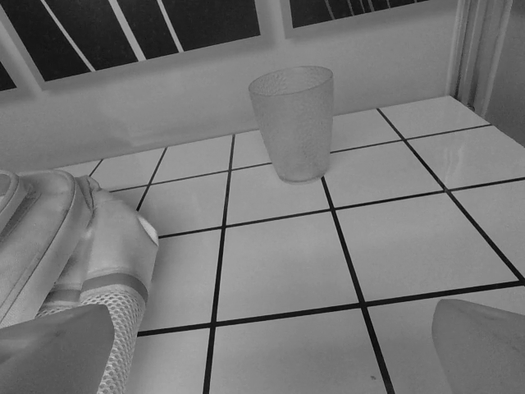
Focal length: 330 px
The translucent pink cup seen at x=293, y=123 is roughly 69mm across.
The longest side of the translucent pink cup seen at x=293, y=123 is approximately 113mm.
